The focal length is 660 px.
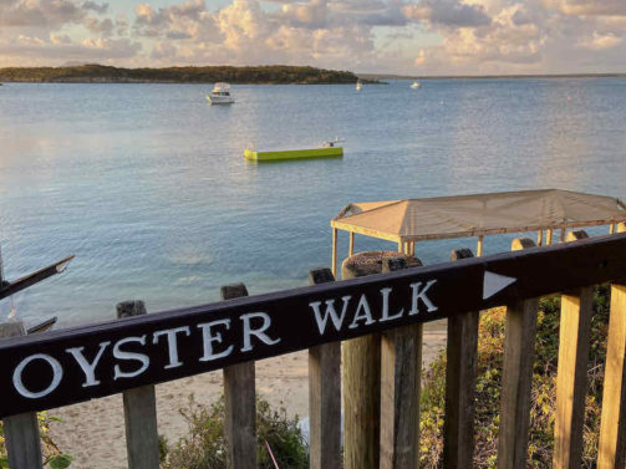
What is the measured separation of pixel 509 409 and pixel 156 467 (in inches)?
42.6

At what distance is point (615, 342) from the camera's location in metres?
2.13

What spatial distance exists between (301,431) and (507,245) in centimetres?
1829

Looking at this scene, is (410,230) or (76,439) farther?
(410,230)

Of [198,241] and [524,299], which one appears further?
[198,241]

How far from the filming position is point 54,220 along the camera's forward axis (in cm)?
3230

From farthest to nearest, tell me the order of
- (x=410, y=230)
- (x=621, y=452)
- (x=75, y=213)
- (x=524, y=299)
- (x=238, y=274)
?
(x=75, y=213)
(x=238, y=274)
(x=410, y=230)
(x=621, y=452)
(x=524, y=299)

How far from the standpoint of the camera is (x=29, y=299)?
20.2m

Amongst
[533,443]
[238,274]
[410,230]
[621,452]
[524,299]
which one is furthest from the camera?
[238,274]

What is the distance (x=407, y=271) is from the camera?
1.66 meters

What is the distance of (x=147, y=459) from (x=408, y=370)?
29.1 inches

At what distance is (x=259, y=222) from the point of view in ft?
98.8

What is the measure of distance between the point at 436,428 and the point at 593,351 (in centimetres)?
144

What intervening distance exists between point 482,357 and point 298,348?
14.0 ft

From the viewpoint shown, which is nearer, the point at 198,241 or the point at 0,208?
the point at 198,241

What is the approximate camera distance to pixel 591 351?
4968 mm

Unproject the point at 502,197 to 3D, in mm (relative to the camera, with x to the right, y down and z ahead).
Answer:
(3841, -758, 13290)

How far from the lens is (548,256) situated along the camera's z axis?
1881 mm

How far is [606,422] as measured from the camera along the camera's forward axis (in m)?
2.21

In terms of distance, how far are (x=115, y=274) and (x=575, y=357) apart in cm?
2222

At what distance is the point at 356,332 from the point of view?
164 centimetres

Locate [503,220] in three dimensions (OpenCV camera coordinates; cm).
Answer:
(358, -26, 1232)

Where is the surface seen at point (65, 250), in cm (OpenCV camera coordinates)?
(-970, 63, 2637)
